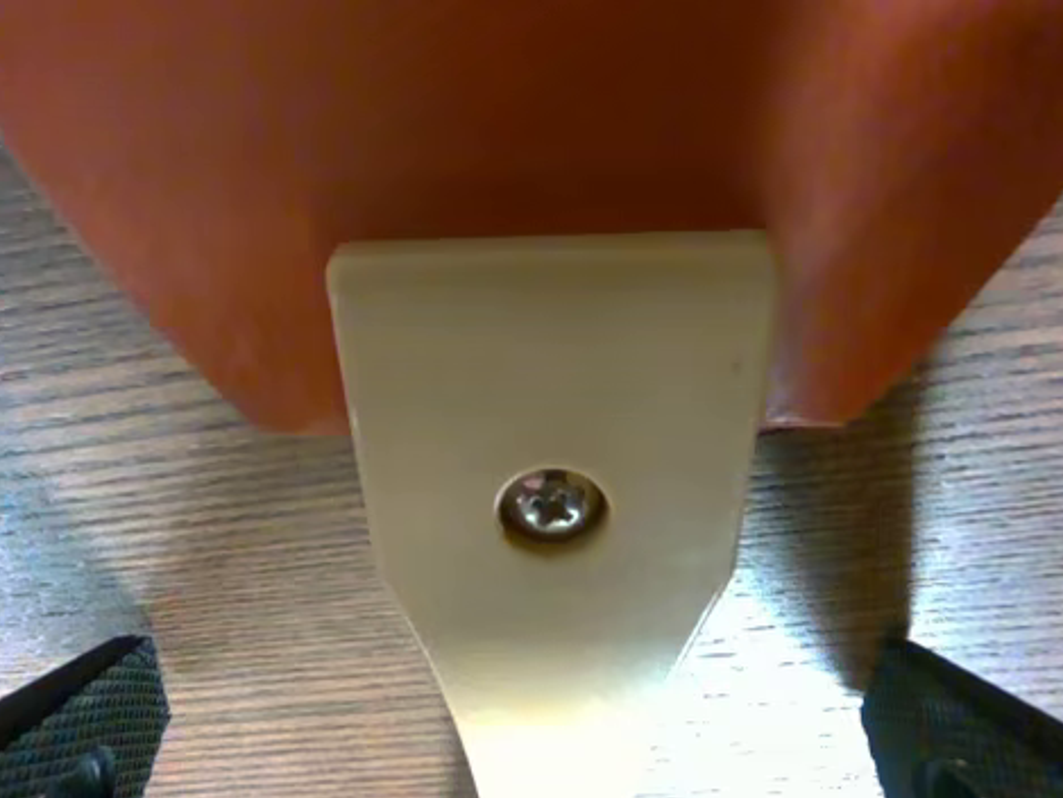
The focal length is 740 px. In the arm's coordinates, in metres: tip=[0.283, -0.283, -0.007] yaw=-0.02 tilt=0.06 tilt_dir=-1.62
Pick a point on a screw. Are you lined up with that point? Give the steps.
Screw: at (549, 508)
Where the gripper would land: (504, 675)
Error right in the picture ~ 0.004 m
Error up in the picture ~ 0.035 m
Picture right, in the arm's axes = (cos(yaw), sin(yaw)) = (cos(-0.02), sin(-0.02)) = (1.000, -0.020)
Picture up, in the arm's axes = (-sin(yaw), cos(yaw)) = (0.020, 1.000)
Move = error right * picture right + error up * picture up = 0.004 * (1.000, -0.020) + 0.035 * (0.020, 1.000) = (0.005, 0.035) m
Goal = tip + move = (0.283, -0.283) + (0.005, 0.035) = (0.288, -0.248) m
Distance to move = sqrt(0.005**2 + 0.035**2) = 0.035 m
Lined up (within 0.02 m)? 0.035 >= 0.02, so no
